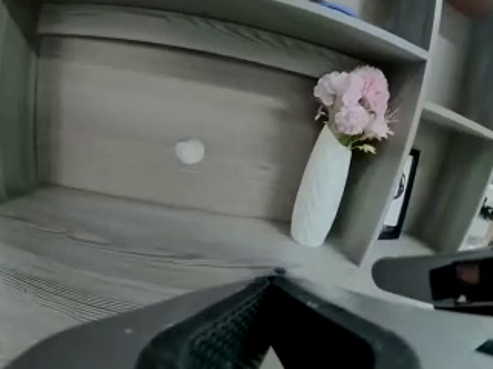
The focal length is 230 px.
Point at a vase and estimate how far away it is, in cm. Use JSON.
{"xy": [326, 172], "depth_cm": 34.7}
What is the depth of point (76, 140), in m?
0.34
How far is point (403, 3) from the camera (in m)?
0.31
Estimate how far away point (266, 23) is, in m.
0.30
